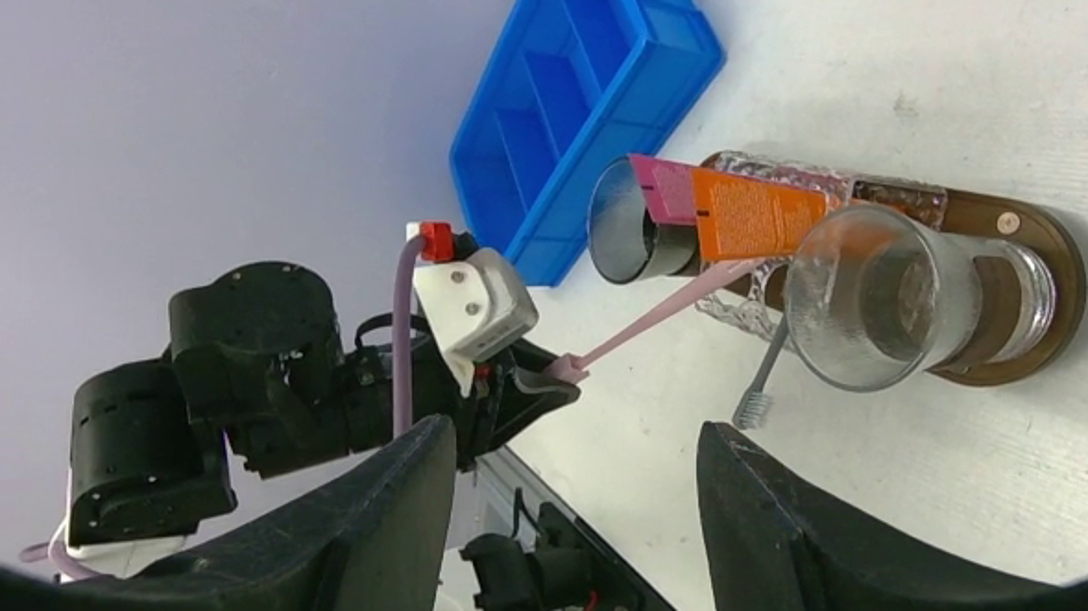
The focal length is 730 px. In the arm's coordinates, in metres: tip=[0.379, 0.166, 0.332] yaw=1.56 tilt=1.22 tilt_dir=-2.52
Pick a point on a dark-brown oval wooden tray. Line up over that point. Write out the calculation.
Dark-brown oval wooden tray: at (1044, 263)
Where the gripper would land: right of the image
Gap right in the image ≈ -0.054 m
Gap up in the image ≈ 0.058 m
Image right, in the arm's axes = (cos(yaw), sin(yaw)) = (cos(1.56), sin(1.56)) = (0.011, 1.000)
Image up, in the arm's axes = (-sin(yaw), cos(yaw)) = (-1.000, 0.011)
Move = gap right × image right + gap up × image up = -0.054 × (0.011, 1.000) + 0.058 × (-1.000, 0.011) = (-0.059, -0.053) m
Goal = tip + move = (0.379, 0.166) + (-0.059, -0.053) = (0.320, 0.113) m
Distance to move = √((-0.059)² + (-0.053)²) = 0.079 m
Lined up before moving (within 0.02 m)? 0.079 ≥ 0.02, so no
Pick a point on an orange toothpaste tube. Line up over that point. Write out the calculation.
Orange toothpaste tube: at (758, 216)
Where the gripper would land: right of the image
Gap right in the image ≈ -0.130 m
Gap up in the image ≈ 0.080 m
Image right, in the arm's axes = (cos(yaw), sin(yaw)) = (cos(1.56), sin(1.56)) = (0.011, 1.000)
Image up, in the arm's axes = (-sin(yaw), cos(yaw)) = (-1.000, 0.011)
Move = gap right × image right + gap up × image up = -0.130 × (0.011, 1.000) + 0.080 × (-1.000, 0.011) = (-0.081, -0.129) m
Goal = tip + move = (0.379, 0.166) + (-0.081, -0.129) = (0.298, 0.037) m
Distance to move = √((-0.081)² + (-0.129)²) = 0.152 m
Lined up before moving (within 0.02 m)? 0.152 ≥ 0.02, so no
